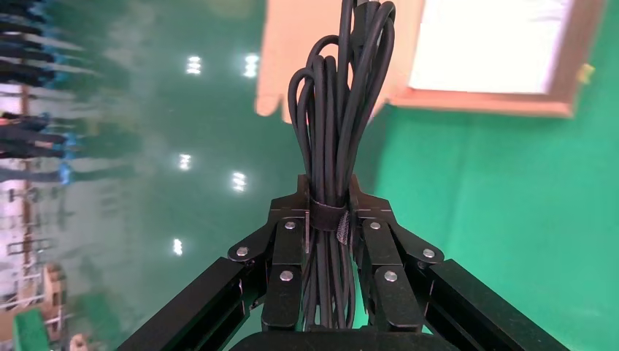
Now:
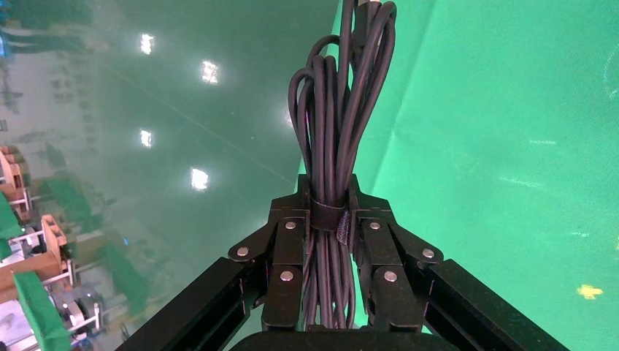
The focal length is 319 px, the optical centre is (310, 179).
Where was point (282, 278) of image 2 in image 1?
on the gripper
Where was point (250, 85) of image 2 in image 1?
hidden
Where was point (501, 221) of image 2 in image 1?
out of view
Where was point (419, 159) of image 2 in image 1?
hidden
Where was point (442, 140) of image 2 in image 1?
hidden
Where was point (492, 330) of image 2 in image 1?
on the gripper
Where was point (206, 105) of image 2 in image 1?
hidden
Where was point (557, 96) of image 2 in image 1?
[585, 269]
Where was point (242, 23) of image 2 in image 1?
[289, 187]
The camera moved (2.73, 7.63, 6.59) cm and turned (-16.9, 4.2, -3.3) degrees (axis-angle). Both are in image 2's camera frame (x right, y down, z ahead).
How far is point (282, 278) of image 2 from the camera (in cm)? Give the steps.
Match in image 1: it moves with the camera, so can't triangulate
Depth by eye: about 9.5 cm
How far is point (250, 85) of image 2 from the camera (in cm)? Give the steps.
Match in image 1: hidden, so can't triangulate
Depth by eye: about 48.1 cm
